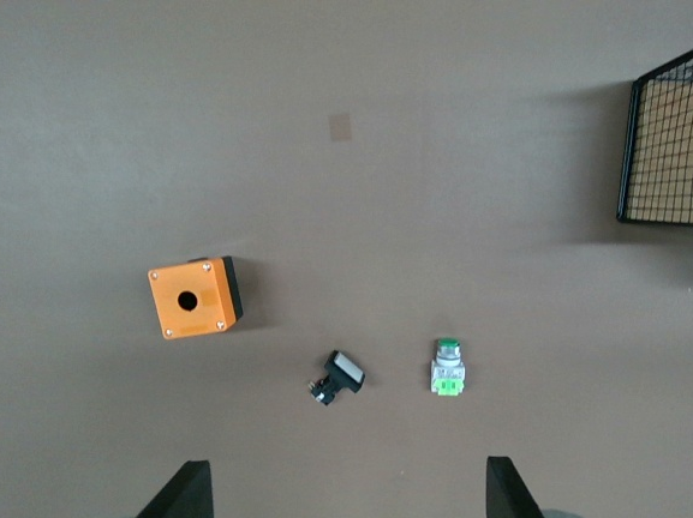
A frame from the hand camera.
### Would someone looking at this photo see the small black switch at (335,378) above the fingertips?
Yep.

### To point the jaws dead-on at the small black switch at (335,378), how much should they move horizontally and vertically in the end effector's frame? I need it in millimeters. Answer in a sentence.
The gripper should go 44 millimeters to the left and 70 millimeters down.

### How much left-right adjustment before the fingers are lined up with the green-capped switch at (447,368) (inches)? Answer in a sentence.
The side-to-side move that centers the gripper on the green-capped switch at (447,368) is 3 inches to the right.

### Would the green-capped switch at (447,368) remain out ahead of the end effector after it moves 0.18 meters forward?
Yep.

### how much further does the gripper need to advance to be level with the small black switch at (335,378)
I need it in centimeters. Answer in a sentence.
The small black switch at (335,378) lies ahead of the gripper tips, along the gripper axis, by 37 centimeters.

